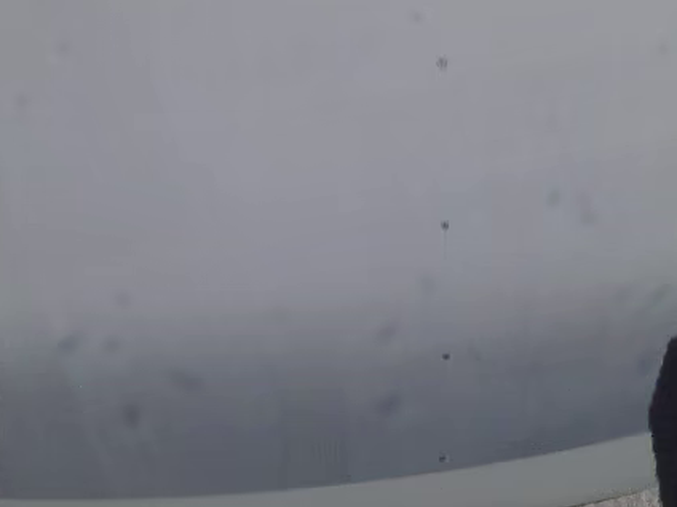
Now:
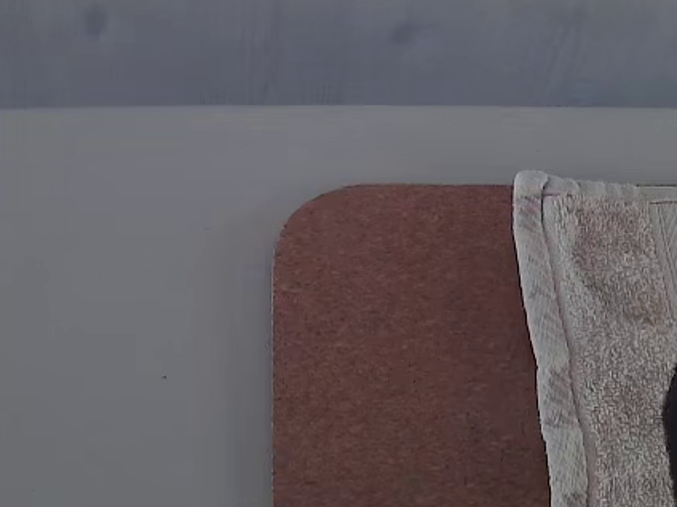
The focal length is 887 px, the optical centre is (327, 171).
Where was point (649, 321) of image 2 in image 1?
out of view
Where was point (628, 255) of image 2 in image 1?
out of view
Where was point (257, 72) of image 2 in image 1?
[274, 448]
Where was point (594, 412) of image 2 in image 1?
out of view
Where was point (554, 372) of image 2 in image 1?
out of view
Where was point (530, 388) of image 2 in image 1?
out of view
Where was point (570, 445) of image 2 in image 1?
out of view
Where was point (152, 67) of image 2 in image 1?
[186, 450]
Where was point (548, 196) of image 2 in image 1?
out of view
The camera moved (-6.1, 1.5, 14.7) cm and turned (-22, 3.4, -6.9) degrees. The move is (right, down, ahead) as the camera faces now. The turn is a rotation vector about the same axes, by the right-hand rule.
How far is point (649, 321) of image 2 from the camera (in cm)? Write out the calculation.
In image 1: out of view, so can't triangulate
Depth ≈ 31.9 cm
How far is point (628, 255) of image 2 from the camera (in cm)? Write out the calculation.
In image 1: out of view, so can't triangulate
Depth ≈ 33.7 cm
